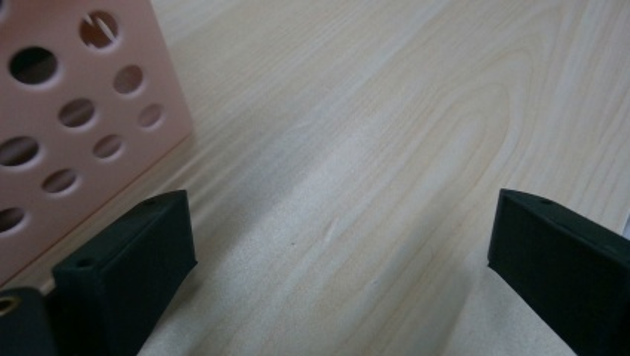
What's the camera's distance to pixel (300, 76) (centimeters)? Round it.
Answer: 14
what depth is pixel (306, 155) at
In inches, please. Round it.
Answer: 5
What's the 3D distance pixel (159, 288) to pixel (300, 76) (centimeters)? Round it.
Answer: 10
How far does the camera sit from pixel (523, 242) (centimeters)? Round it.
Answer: 8
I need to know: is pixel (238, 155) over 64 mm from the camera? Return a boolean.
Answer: true
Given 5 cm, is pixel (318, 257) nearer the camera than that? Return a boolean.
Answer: false
